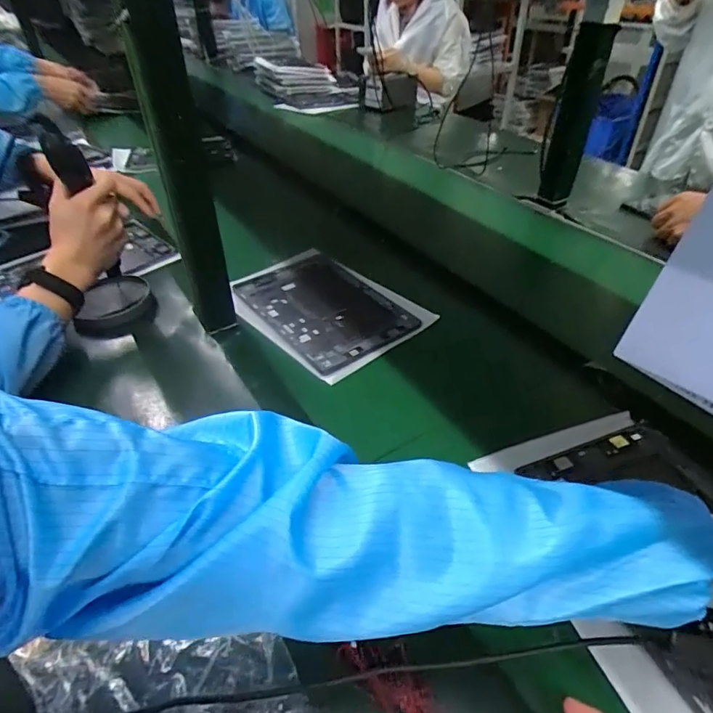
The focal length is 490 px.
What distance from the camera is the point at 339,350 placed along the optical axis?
0.64 m

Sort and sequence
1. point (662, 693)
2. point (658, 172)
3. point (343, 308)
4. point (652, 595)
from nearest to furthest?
point (652, 595) < point (662, 693) < point (343, 308) < point (658, 172)

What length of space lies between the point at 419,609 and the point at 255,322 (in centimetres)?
50.9

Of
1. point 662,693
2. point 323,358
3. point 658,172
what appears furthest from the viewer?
point 658,172

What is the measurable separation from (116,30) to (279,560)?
2.80 metres

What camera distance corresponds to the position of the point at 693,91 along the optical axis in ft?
3.67

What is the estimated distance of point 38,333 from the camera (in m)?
0.56

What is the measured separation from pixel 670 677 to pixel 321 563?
0.964 ft

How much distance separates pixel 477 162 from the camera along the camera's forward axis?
3.984ft

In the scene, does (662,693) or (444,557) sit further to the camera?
(662,693)

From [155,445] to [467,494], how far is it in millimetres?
168

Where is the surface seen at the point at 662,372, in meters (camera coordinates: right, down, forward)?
(0.277, 0.015, 0.439)

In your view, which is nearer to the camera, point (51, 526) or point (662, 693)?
point (51, 526)

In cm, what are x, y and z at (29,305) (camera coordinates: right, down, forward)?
(-38.0, -5.9, 56.3)

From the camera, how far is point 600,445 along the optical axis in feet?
1.67

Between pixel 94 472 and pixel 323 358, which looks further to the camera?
pixel 323 358

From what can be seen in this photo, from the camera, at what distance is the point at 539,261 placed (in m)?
0.82

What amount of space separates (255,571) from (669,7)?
1512 mm

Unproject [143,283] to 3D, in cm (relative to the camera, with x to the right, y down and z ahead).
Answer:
(-32.9, -11.3, 74.9)

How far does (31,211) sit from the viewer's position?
87.3 centimetres

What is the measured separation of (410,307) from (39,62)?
1.68 metres

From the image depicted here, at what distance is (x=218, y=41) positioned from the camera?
2.33 metres

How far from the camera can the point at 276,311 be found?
713 millimetres
